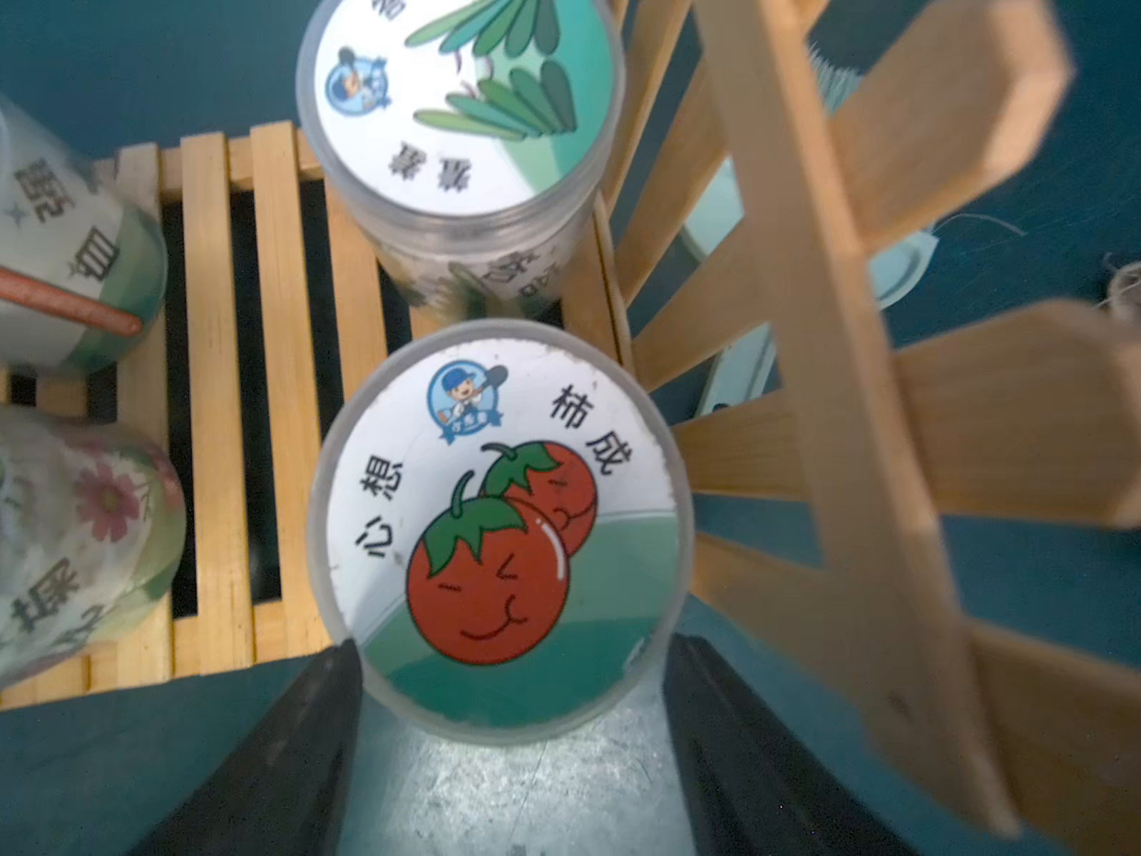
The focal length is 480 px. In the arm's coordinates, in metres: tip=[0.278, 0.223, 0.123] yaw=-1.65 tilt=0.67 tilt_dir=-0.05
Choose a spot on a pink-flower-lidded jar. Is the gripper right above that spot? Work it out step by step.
Pink-flower-lidded jar: pixel (1, 521)
Spot straight below the gripper: (507, 669)
Error right in the picture ~ -0.125 m
Error up in the picture ~ 0.026 m
Picture right, in the arm's axes = (cos(yaw), sin(yaw)) = (cos(-1.65), sin(-1.65)) = (-0.079, -0.997)
Picture up, in the arm's axes = (-sin(yaw), cos(yaw)) = (0.997, -0.079)
Move = error right * picture right + error up * picture up = -0.125 * (-0.079, -0.997) + 0.026 * (0.997, -0.079) = (0.036, 0.123) m
New position = tip + move = (0.278, 0.223) + (0.036, 0.123) = (0.314, 0.346) m
Length of the move = sqrt(0.036**2 + 0.123**2) = 0.128 m
Lined up (within 0.02 m)? 0.128 >= 0.02, so no
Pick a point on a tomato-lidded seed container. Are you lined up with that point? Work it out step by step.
Tomato-lidded seed container: pixel (500, 512)
Spot straight below the gripper: (507, 669)
Error right in the picture ~ -0.001 m
Error up in the picture ~ 0.030 m
Picture right, in the arm's axes = (cos(yaw), sin(yaw)) = (cos(-1.65), sin(-1.65)) = (-0.079, -0.997)
Picture up, in the arm's axes = (-sin(yaw), cos(yaw)) = (0.997, -0.079)
Move = error right * picture right + error up * picture up = -0.001 * (-0.079, -0.997) + 0.030 * (0.997, -0.079) = (0.030, -0.001) m
New position = tip + move = (0.278, 0.223) + (0.030, -0.001) = (0.308, 0.222) m
Length of the move = sqrt(0.030**2 + (-0.001)**2) = 0.030 m
Lined up (within 0.02 m)? 0.030 >= 0.02, so no
